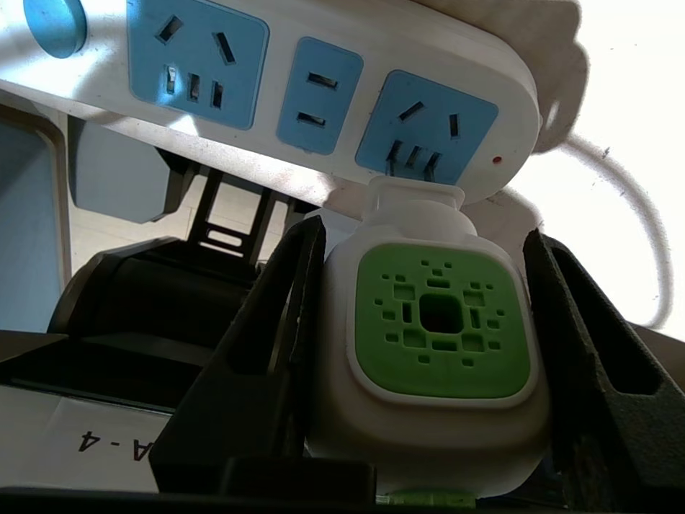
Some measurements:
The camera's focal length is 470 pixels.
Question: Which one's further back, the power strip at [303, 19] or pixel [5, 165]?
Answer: Pixel [5, 165].

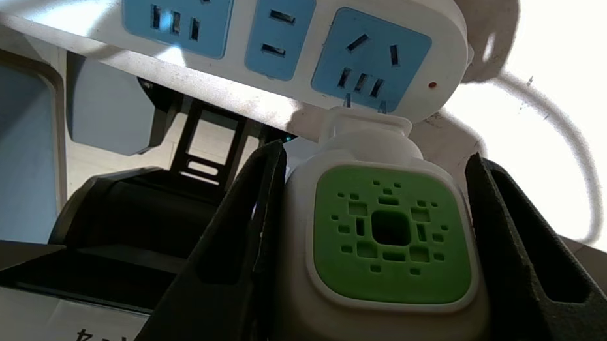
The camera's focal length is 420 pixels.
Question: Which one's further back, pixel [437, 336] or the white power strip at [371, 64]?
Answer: The white power strip at [371, 64].

